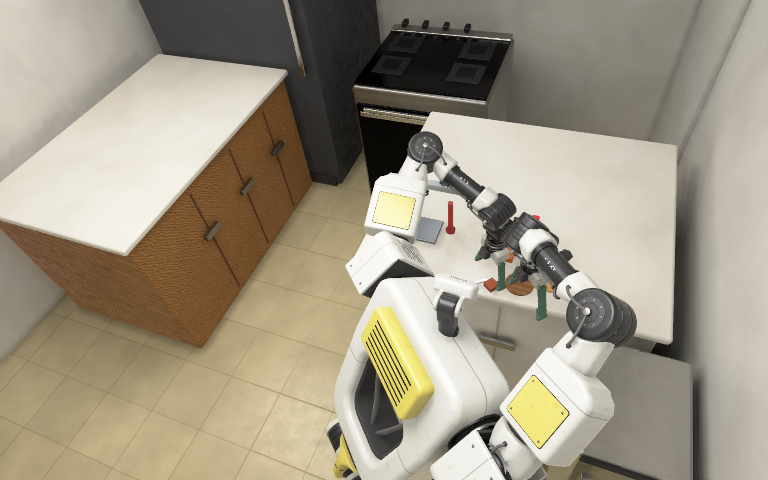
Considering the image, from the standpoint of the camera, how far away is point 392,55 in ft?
9.504

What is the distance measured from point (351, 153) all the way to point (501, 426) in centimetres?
281.3

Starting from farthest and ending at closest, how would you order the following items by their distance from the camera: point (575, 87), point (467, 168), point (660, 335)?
1. point (575, 87)
2. point (467, 168)
3. point (660, 335)

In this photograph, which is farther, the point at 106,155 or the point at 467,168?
the point at 106,155

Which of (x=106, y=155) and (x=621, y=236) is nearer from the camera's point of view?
(x=621, y=236)

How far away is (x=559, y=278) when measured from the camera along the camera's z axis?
105.1 centimetres

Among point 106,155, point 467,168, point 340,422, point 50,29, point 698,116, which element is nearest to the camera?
point 340,422

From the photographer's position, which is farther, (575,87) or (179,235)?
(575,87)

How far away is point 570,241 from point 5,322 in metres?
3.040

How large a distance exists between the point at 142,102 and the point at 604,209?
8.238ft

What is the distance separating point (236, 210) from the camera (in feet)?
9.223

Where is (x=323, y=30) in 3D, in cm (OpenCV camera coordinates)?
(-34.6, -119.9, 286.8)

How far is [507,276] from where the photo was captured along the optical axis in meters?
1.799

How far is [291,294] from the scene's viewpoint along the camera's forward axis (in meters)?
2.982

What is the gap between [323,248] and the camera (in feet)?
10.486

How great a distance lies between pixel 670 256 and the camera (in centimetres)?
178.6

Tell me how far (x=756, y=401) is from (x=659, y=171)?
3.726ft

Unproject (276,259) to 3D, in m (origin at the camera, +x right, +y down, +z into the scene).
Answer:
(-0.681, 0.124, 3.175)

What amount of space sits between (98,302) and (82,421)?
64.1 cm

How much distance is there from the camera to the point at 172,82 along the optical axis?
2.983 m

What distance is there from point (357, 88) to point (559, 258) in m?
1.960

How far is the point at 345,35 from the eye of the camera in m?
3.132

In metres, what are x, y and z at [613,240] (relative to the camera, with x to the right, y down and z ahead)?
(0.851, 0.002, 1.858)
